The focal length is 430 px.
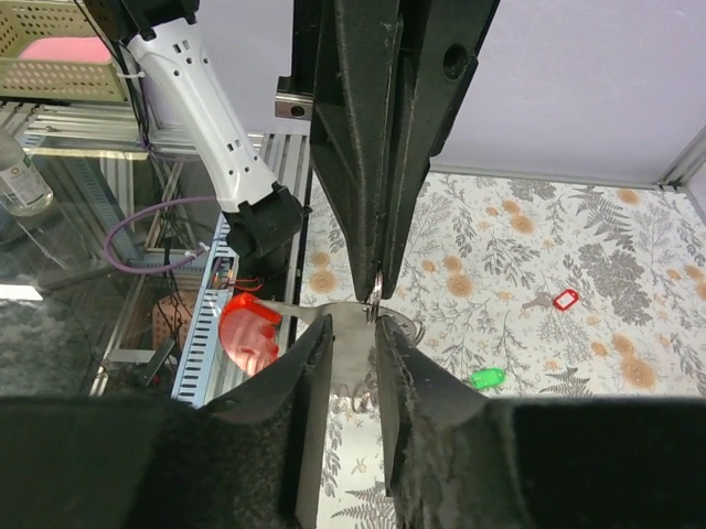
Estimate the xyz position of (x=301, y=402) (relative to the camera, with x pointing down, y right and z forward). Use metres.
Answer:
(0.024, -0.010, 0.079)

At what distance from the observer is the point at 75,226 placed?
649 mm

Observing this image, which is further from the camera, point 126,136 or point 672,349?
point 126,136

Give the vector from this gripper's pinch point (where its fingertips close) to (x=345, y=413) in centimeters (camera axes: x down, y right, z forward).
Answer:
(15.5, -1.3, 37.0)

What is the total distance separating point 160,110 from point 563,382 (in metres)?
0.784

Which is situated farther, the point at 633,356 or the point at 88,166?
the point at 88,166

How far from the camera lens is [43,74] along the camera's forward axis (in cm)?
77.8

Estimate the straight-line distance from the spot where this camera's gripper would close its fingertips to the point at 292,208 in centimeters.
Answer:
39.9

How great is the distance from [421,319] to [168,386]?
13.30 inches

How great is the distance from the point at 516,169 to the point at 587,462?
91.1 cm

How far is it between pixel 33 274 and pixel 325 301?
0.408 meters

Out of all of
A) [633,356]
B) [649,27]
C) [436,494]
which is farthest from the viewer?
[649,27]

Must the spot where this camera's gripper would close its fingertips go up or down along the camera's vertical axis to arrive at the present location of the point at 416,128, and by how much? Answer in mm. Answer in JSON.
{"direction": "up", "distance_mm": 64}

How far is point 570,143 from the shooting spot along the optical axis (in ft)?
2.657

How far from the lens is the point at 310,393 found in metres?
0.086

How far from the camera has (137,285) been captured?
0.599 meters

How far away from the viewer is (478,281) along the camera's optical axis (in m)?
0.649

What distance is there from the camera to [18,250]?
0.615 m

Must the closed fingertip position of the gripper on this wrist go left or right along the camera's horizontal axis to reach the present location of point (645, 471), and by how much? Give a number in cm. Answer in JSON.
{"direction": "right", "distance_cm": 2.2}

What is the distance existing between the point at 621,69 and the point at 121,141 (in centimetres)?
86.0

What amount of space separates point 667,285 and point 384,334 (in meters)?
0.733

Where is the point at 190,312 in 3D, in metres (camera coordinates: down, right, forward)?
(0.058, -0.225, 0.582)

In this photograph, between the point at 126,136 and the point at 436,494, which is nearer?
the point at 436,494

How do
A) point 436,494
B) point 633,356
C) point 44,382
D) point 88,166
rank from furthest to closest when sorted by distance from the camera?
point 88,166, point 633,356, point 44,382, point 436,494

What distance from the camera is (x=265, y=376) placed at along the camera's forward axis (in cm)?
9.2

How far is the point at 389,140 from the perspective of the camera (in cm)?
14.0

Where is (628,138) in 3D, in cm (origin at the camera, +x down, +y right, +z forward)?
(-24.5, 50.5, 79.6)
